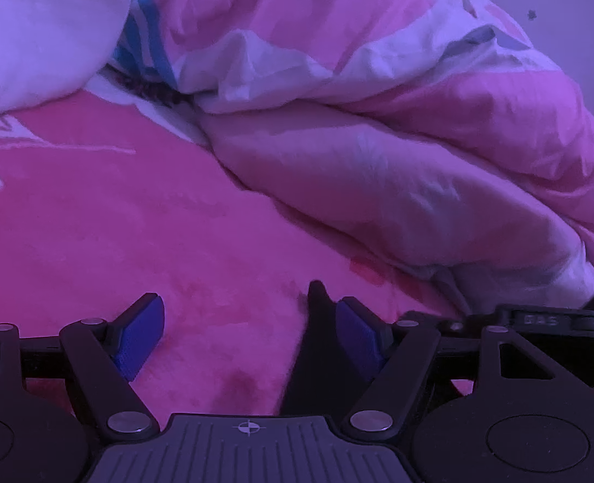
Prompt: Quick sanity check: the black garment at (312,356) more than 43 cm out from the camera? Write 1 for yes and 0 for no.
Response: 0

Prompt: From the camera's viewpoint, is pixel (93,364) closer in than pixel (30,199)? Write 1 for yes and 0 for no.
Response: 1

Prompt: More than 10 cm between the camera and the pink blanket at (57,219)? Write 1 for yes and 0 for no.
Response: 1

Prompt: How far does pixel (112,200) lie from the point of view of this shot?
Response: around 20.5 cm

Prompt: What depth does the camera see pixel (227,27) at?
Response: around 31.4 cm

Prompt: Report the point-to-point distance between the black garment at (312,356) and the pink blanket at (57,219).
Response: around 14.5 cm

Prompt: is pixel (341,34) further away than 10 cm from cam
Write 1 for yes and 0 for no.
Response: 1

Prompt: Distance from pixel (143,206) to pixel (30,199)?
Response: around 7.0 cm

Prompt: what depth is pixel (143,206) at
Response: around 22.0 cm

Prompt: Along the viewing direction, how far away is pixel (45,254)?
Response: around 14.6 cm

